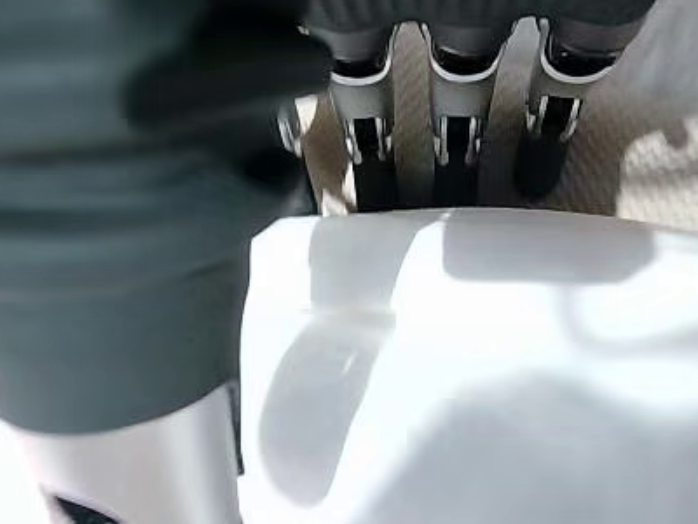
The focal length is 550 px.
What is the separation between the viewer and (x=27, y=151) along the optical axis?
50 mm

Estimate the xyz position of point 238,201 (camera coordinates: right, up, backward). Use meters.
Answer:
(-0.012, 0.006, -0.060)

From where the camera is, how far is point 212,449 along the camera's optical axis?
7.3 centimetres

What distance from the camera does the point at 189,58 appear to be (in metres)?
0.051

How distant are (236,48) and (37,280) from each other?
2.9 centimetres

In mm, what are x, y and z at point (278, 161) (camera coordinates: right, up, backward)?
(-8, 11, -65)

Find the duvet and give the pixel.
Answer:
(581, 455)

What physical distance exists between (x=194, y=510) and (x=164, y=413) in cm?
1.8

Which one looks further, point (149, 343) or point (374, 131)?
point (374, 131)

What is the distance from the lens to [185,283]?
0.062 meters

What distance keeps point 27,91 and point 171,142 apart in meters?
0.011

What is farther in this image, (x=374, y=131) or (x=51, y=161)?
(x=374, y=131)

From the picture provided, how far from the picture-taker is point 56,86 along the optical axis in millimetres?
47

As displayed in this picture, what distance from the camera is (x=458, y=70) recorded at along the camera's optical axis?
132mm

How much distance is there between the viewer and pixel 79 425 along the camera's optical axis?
0.213 ft

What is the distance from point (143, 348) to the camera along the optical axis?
62mm
